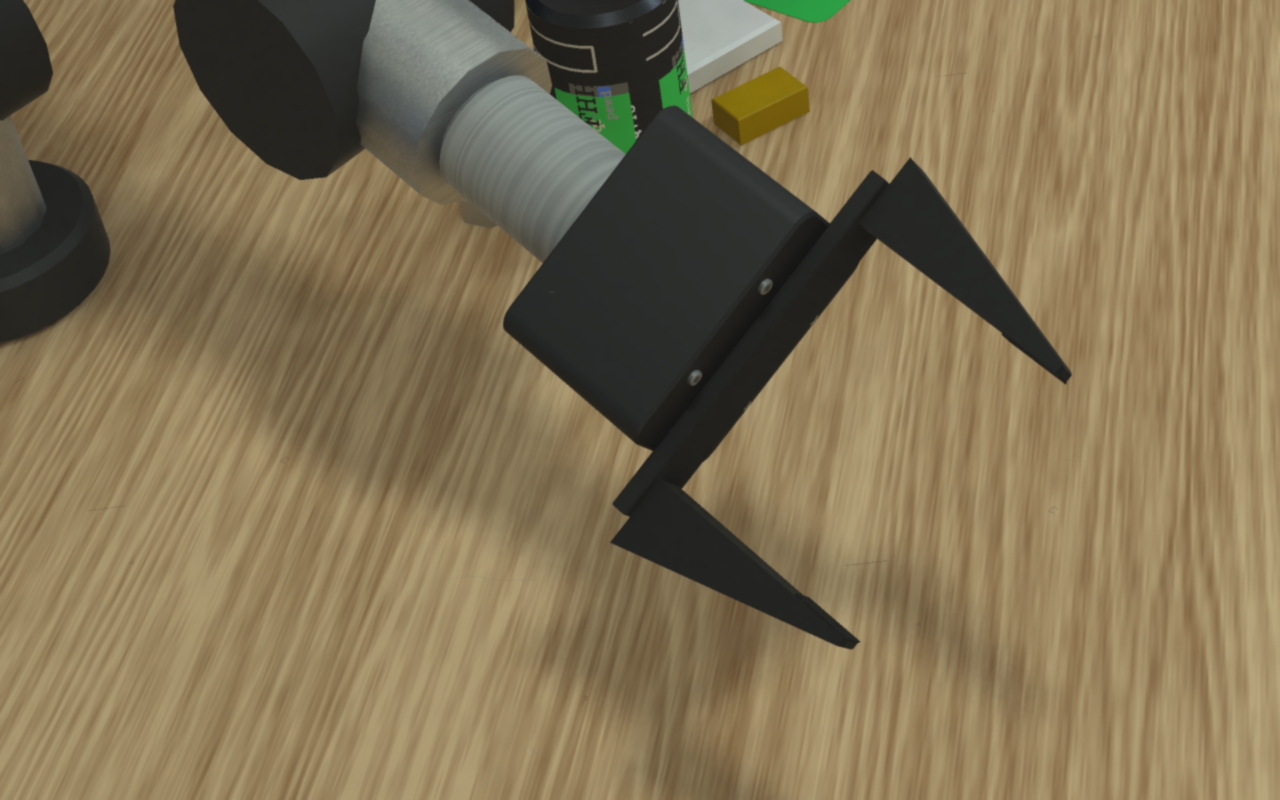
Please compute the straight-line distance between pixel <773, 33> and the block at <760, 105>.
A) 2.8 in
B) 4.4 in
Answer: A
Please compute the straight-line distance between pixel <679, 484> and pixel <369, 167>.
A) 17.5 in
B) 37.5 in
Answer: A
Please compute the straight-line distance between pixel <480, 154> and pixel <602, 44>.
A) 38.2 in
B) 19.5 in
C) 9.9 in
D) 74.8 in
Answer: C
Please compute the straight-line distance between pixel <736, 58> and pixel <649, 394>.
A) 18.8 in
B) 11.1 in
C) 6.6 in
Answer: A
